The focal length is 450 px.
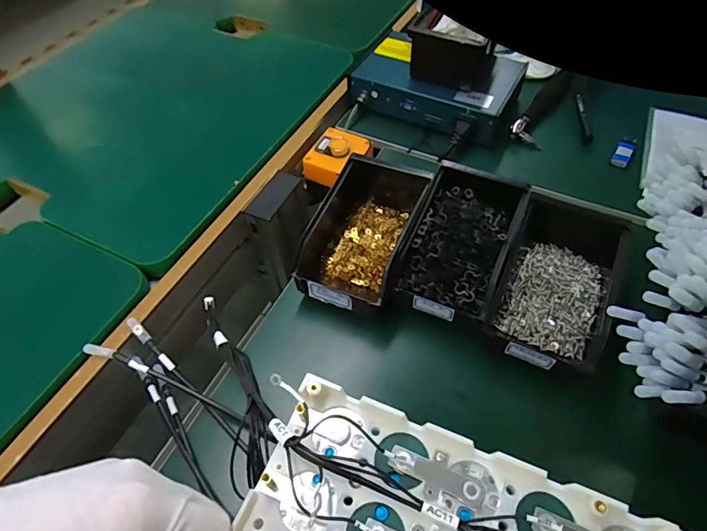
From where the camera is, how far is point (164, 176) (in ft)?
3.448

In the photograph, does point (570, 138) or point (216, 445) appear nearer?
point (216, 445)

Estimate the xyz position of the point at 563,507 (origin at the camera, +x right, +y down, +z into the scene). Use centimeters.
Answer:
(11.9, 13.7, 25.4)

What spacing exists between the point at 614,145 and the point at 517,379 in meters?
0.393

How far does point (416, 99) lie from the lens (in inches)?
25.92

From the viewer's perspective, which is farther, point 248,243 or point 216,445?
point 248,243

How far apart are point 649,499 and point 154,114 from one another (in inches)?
42.49

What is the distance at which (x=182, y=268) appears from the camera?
501 millimetres

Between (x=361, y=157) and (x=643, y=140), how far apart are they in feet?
1.381

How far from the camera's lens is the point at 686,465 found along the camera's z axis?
388mm

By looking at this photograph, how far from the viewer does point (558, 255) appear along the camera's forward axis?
1.620ft

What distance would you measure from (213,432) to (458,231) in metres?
0.318

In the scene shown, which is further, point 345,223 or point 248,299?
point 248,299

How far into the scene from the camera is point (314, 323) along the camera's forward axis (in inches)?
19.69

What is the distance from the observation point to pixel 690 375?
13.17 inches

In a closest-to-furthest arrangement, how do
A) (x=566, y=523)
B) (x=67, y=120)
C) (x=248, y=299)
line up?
(x=566, y=523) → (x=248, y=299) → (x=67, y=120)

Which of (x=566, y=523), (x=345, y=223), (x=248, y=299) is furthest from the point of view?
(x=248, y=299)

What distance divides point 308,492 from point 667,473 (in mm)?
334

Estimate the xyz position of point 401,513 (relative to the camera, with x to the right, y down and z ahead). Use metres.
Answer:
(0.027, 0.140, 0.254)

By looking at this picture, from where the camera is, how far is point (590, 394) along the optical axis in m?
0.435

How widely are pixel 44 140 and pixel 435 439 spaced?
0.881m

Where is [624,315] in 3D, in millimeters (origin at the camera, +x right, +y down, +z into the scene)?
(223, 41, 369)

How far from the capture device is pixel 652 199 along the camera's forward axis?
43.6 centimetres
